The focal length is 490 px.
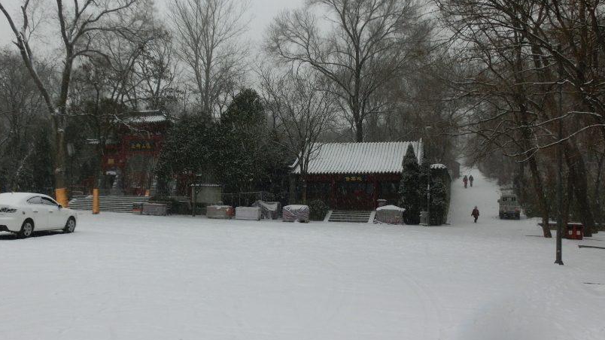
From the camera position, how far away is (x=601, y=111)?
857 cm

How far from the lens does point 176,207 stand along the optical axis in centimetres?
3053

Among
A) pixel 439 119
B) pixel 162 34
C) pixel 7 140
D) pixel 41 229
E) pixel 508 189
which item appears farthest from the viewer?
pixel 508 189

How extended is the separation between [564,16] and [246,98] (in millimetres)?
22162

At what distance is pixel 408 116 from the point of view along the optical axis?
32648 millimetres

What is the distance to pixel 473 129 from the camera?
1888 cm

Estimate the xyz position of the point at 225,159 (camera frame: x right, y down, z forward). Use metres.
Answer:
(-4.75, -0.62, 29.72)

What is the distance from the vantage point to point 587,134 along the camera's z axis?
1703 centimetres

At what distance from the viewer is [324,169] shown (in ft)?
105

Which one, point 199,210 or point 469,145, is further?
point 199,210

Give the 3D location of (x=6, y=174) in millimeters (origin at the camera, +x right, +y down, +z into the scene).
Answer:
(-21616, 359, 34711)

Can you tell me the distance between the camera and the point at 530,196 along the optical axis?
117ft

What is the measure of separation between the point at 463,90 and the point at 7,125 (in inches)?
1786

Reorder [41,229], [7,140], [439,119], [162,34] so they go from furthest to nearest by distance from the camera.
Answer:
[7,140] → [162,34] → [439,119] → [41,229]

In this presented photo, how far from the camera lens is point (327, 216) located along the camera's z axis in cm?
3021

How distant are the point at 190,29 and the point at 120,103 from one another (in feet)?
33.8

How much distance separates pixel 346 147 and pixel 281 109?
17.8 feet

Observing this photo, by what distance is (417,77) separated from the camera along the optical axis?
104 ft

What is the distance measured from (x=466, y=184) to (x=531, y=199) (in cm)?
2458

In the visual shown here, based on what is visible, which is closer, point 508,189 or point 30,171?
point 30,171

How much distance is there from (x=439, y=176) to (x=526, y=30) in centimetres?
2219

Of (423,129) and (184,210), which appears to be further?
(184,210)

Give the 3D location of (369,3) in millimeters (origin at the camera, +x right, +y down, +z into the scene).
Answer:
(5057, -12556, 36931)
